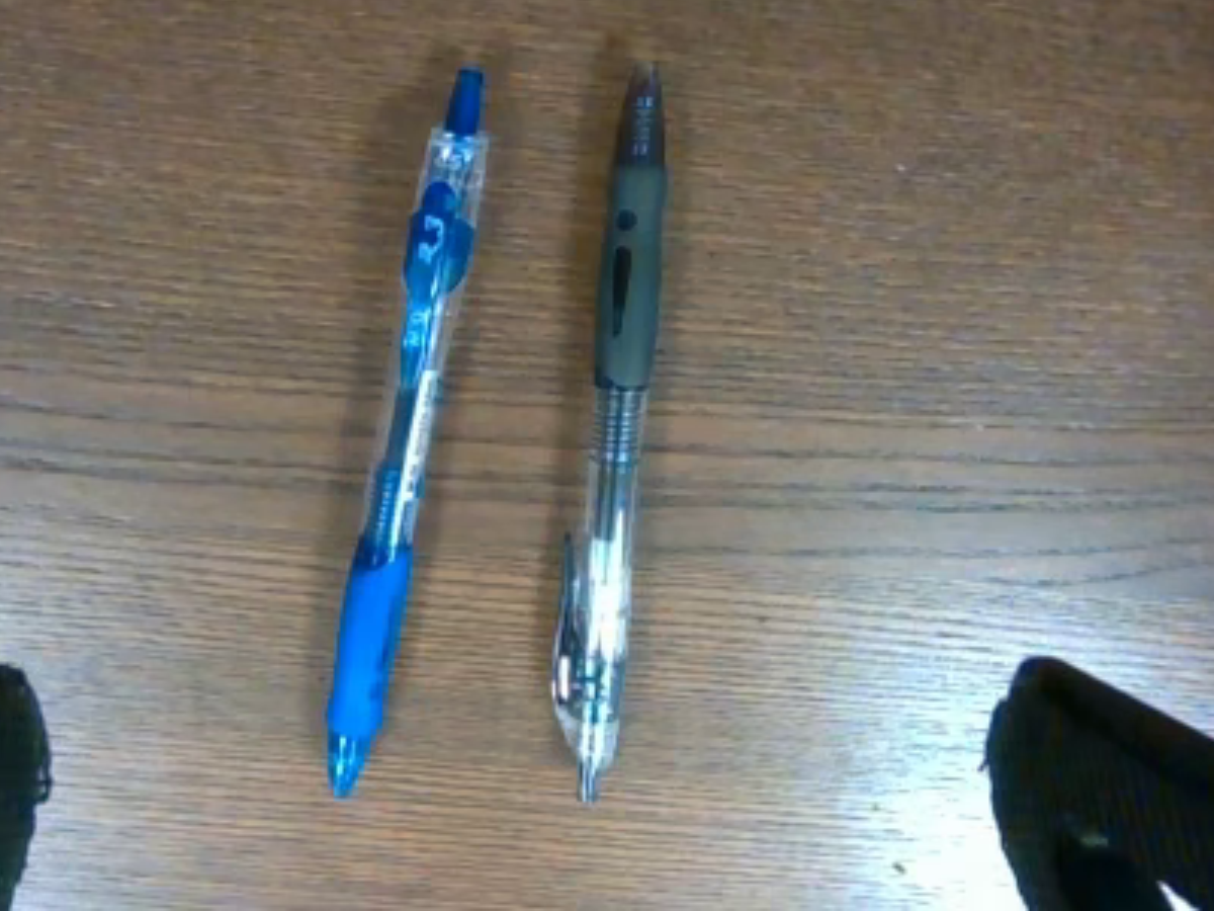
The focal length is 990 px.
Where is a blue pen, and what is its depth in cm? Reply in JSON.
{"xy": [456, 147], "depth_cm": 17.0}
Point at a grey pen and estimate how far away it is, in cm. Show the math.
Position in the image: (599, 551)
Edge pixels: (577, 793), (646, 64)
Size in pixels = sqrt((646 - 577)^2 + (793 - 64)^2) = 732 px
Actual size ≈ 14.8 cm
Depth = focal length * actual size / size in pixels = 990 * 14.8 / 732 = 20.0 cm
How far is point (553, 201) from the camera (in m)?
0.183
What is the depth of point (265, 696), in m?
0.202
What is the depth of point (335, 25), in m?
0.175
